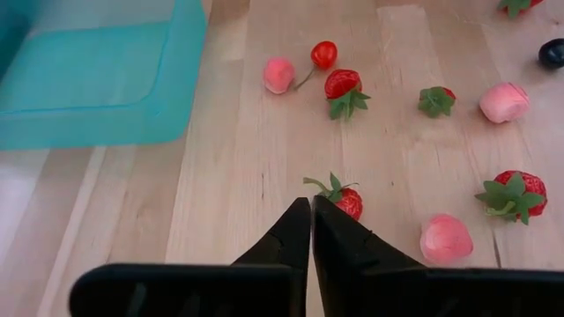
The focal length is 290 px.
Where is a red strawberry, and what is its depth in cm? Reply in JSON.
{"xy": [514, 197], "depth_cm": 18.0}
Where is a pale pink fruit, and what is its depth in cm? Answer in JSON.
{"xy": [504, 101], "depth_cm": 21.1}
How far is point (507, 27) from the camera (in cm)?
27.0
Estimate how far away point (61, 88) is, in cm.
31.0
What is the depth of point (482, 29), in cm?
27.3
